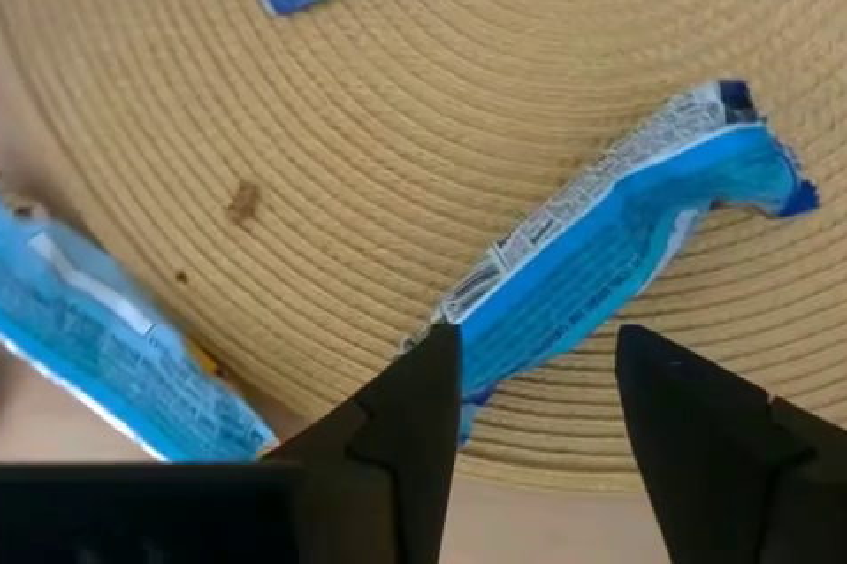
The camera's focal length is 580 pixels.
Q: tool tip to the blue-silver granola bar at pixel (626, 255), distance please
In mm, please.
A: About 37mm
